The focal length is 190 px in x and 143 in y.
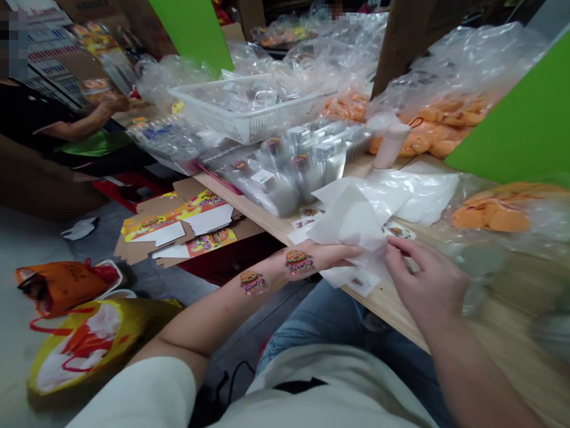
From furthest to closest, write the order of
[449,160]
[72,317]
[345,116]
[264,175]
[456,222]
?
[72,317]
[345,116]
[449,160]
[456,222]
[264,175]

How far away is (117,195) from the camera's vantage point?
4.636ft

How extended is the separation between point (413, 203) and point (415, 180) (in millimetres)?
94

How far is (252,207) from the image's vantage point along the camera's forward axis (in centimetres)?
54.6

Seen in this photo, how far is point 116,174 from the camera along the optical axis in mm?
1273

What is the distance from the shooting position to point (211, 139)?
0.622 metres

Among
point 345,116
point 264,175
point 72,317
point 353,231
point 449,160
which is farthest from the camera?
point 72,317

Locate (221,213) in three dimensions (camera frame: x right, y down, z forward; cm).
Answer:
(-25.5, 0.0, 75.2)

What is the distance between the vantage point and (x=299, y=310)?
481 millimetres

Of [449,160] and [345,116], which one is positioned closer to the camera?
[449,160]

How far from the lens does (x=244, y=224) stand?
65.6 centimetres

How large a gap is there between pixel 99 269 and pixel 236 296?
151.9 centimetres

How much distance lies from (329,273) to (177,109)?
4.256 ft

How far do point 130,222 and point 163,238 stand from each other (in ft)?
0.700

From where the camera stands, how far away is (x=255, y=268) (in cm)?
24.0

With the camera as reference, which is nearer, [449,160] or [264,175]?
[264,175]

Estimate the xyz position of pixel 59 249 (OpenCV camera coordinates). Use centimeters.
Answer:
(-182.5, 38.4, 152.0)

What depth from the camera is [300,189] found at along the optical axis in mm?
464

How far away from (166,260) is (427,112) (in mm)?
992

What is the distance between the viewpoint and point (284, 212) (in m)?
0.508

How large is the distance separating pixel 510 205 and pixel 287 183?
44.7 cm

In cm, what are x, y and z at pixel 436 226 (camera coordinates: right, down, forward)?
(36.9, 4.1, 45.3)
